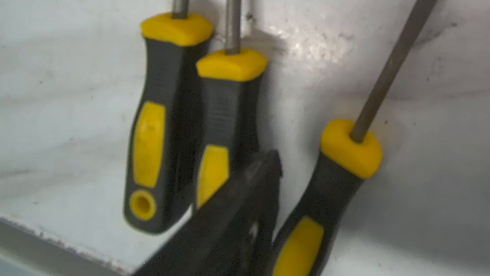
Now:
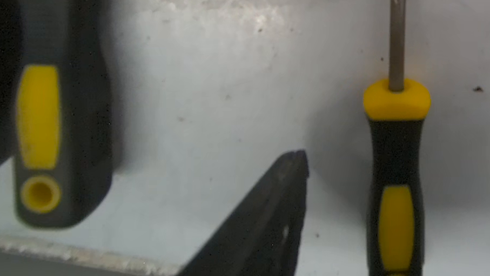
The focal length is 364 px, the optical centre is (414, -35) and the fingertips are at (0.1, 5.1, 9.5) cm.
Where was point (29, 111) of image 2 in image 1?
[206, 180]
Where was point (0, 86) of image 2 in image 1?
[185, 156]
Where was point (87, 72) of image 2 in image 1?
[247, 151]
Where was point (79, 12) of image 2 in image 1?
[246, 101]
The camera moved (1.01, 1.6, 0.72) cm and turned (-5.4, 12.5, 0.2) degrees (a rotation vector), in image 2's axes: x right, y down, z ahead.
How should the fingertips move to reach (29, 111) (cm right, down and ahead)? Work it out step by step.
Same point in image 1: (206, 180)
Lens distortion: small
With the camera's turn undone = (206, 180) rotated by (5.4, -12.5, -0.2) degrees = (101, 168)
Parallax in x = 101 - 29 = 72 px
Pixels from centre = 101 - 414 = -313 px
Depth = (focal length * move right - pixels from centre * move ahead) / parallax = (364 * 1.01 - (-313) * 0.72) / 72 = (367.64 - (-225.36)) / 72 = 593 / 72 = 8.2 cm
Right of the camera ~ -8.8 cm
Down from the camera ~ 3.1 cm
Offset = (right, down, depth) - fingertips = (-8.8, 3.1, 8.2) - (0.1, 5.1, 9.5) = (-8.9, -2.0, -1.3) cm
Between the fingers? no
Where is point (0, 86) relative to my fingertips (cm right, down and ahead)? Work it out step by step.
Same point in image 1: (185, 156)
Lens distortion: small
With the camera's turn undone = (185, 156) rotated by (5.4, -12.5, -0.2) degrees = (71, 145)
Parallax in x = 71 - 0 = 71 px
Pixels from centre = 71 - 414 = -343 px
Depth = (focal length * move right - pixels from centre * move ahead) / parallax = (364 * 1.01 - (-343) * 0.72) / 71 = (367.64 - (-246.96)) / 71 = 614.6 / 71 = 8.7 cm
Right of the camera ~ -9.9 cm
Down from the camera ~ 2.7 cm
Offset = (right, down, depth) - fingertips = (-9.9, 2.7, 8.7) - (0.1, 5.1, 9.5) = (-10.0, -2.4, -0.8) cm
Between the fingers? no
